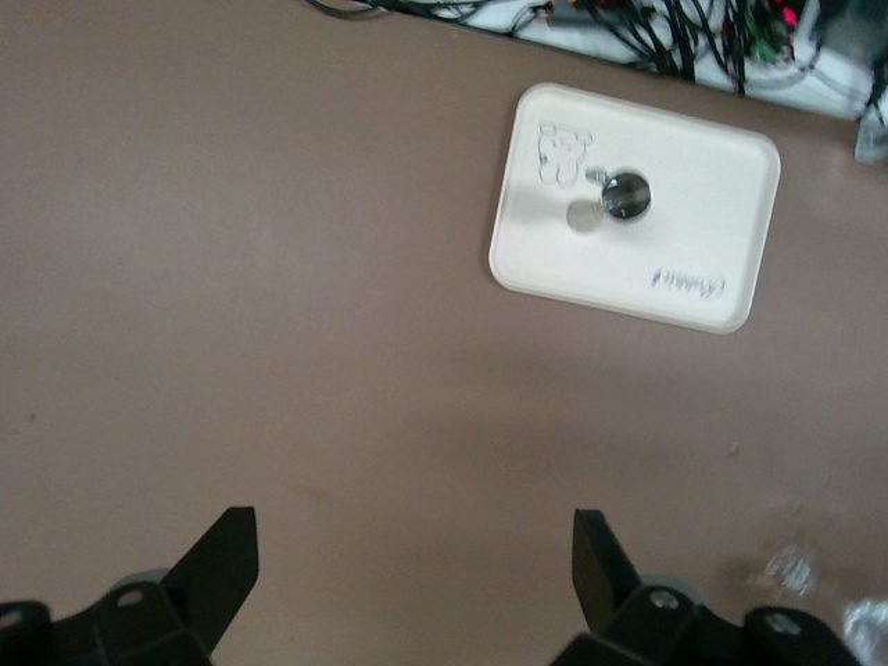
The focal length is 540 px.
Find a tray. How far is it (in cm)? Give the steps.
Pixel: (694, 299)
Endpoints: (502, 180), (767, 237)
Apparent size = √((767 - 502)² + (237 - 180)²) = 271 px
True size ≈ 31.3 cm
Distance from the camera = focal length · true size / apparent size = 540 · 31.3 / 271 = 62.4 cm
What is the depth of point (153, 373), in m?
0.56
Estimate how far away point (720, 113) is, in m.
0.60
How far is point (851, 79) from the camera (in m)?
0.61
